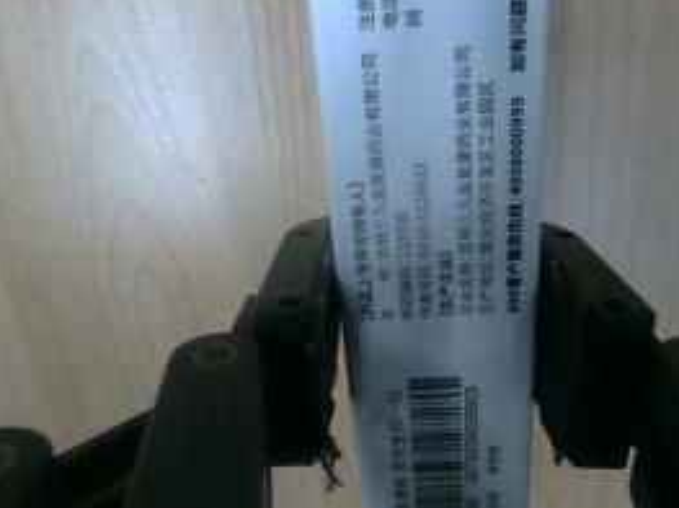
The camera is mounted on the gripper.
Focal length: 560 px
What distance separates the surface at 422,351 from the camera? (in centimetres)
about 8.8 cm

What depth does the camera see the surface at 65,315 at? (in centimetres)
about 19.1 cm

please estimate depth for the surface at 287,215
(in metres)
about 0.174 m

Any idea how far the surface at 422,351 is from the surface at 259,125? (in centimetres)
about 9.9 cm

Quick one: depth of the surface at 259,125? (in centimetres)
about 16.4 cm

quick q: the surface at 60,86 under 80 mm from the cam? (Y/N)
N

